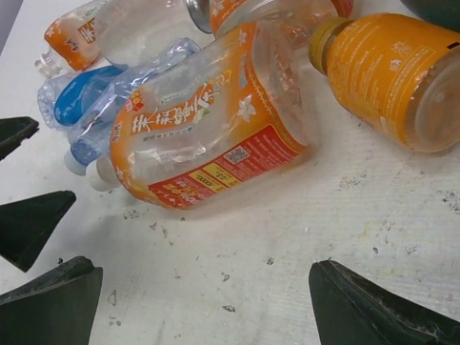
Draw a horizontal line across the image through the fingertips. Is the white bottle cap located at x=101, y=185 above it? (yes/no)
Yes.
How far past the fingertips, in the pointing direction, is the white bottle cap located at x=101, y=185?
6.9 in.
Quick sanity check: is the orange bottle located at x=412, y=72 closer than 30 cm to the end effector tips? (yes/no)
yes
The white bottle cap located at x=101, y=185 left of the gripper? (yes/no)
yes
